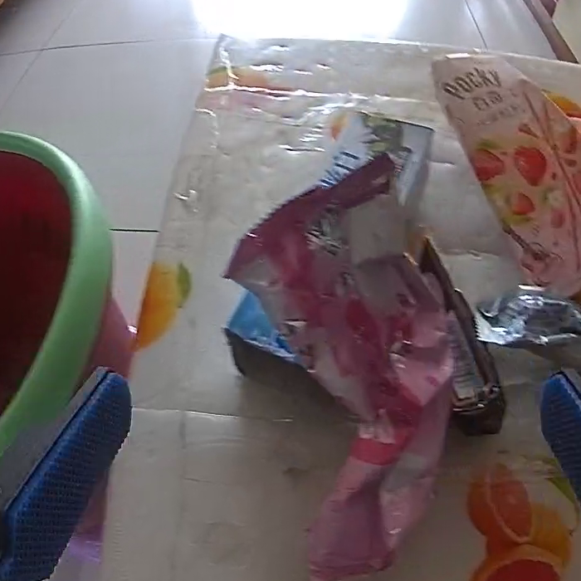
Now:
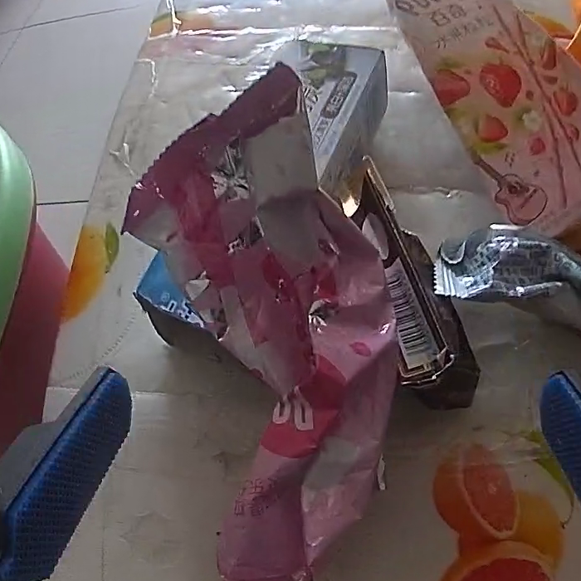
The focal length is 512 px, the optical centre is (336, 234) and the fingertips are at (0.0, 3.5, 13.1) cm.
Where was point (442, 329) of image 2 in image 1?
[488, 368]
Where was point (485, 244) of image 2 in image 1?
[515, 301]
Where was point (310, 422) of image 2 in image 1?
[392, 437]
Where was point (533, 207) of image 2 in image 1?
[552, 271]
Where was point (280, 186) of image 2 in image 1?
[374, 250]
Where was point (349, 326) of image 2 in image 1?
[421, 363]
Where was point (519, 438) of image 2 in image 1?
[535, 461]
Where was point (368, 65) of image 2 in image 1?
[422, 143]
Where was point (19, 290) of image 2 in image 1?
[102, 319]
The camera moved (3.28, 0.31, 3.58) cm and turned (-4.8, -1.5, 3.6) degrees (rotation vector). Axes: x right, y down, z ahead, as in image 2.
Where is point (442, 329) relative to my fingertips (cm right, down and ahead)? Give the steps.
Match in image 1: (488, 368)
Lens distortion: too large to triangulate
Estimated depth ≈ 15.0 cm
Right of the camera ≈ 3.2 cm
Down from the camera ≈ 2.9 cm
From the fingertips = (right, down, depth) − fingertips = (3.2, 2.9, 15.0) − (0.0, 3.5, 13.1) = (3.2, -0.6, 1.9) cm
Is that point where the fingertips would close? no
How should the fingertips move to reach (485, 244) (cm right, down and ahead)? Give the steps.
Match in image 1: (515, 301)
Lens distortion: too large to triangulate
Estimated depth ≈ 18.5 cm
Right of the camera = (x − centre x) × depth ÷ focal length = (485 − 336) × 18.5 ÷ 512 = 5.4 cm
Down from the camera = (y − centre y) × depth ÷ focal length = (244 − 234) × 18.5 ÷ 512 = 0.4 cm
From the fingertips = (right, down, depth) − fingertips = (5.4, 0.4, 18.5) − (0.0, 3.5, 13.1) = (5.4, -3.1, 5.4) cm
Is that point where the fingertips would close? no
